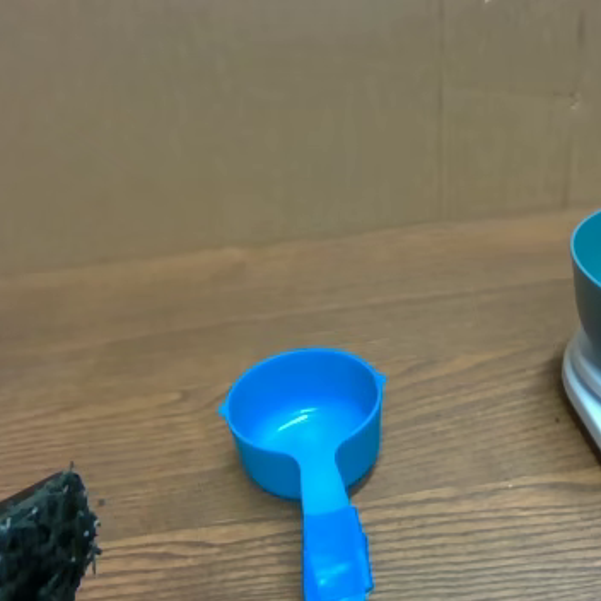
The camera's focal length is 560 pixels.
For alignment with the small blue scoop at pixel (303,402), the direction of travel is left.
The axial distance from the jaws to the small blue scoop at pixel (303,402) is 0.22 m.
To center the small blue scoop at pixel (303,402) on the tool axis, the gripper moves 0.04 m left and 0.14 m down.
